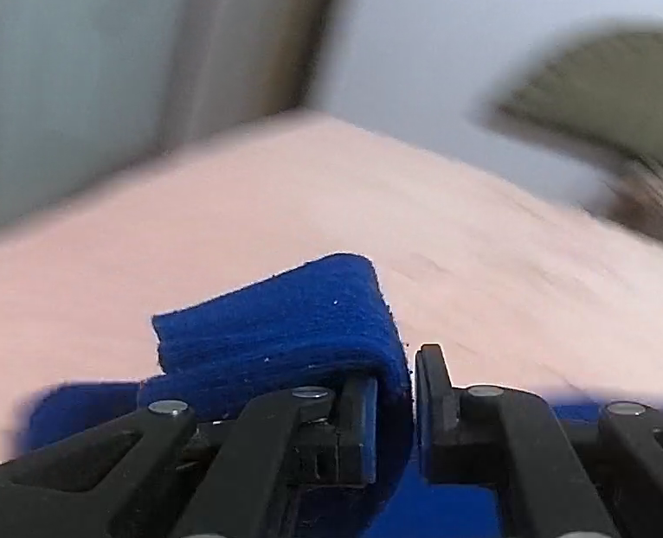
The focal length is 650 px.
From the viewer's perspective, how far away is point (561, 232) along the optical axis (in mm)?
704

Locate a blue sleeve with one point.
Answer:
(283, 336)

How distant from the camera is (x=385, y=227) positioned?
0.58m

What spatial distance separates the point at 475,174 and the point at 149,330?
0.56 m

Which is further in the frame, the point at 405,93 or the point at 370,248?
the point at 405,93

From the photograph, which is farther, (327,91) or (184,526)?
(327,91)

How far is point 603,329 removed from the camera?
51.5 cm

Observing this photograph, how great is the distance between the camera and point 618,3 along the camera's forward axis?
4.354ft

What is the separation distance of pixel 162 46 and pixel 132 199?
3.446 ft

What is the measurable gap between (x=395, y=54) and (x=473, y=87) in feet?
0.66

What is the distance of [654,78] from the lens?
1.34 meters

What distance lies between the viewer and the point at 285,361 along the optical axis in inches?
4.75

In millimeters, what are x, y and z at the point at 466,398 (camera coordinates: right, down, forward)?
(22, 22, 105)

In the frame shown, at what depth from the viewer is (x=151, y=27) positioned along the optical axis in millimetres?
1304

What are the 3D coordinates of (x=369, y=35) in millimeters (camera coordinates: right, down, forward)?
(83, -550, 1458)

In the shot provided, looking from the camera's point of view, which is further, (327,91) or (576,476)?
(327,91)

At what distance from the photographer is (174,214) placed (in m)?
0.48

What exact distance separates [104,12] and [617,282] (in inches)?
38.60
